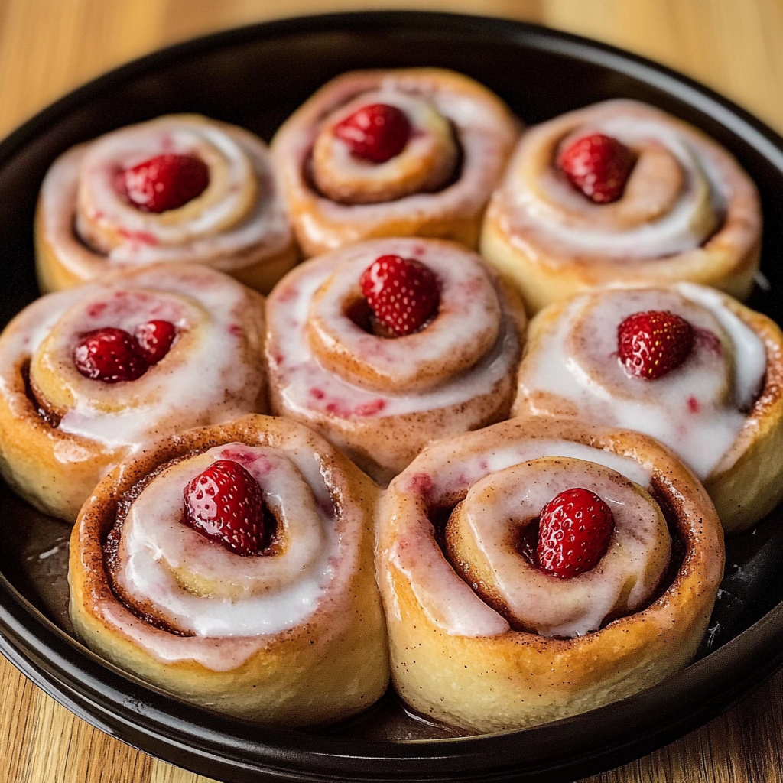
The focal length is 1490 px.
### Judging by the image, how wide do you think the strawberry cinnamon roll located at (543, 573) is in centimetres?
8.5 cm

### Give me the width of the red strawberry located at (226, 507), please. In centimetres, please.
1.9 cm, roughly.

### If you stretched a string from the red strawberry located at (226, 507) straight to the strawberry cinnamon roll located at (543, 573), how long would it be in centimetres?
roughly 7.9 cm

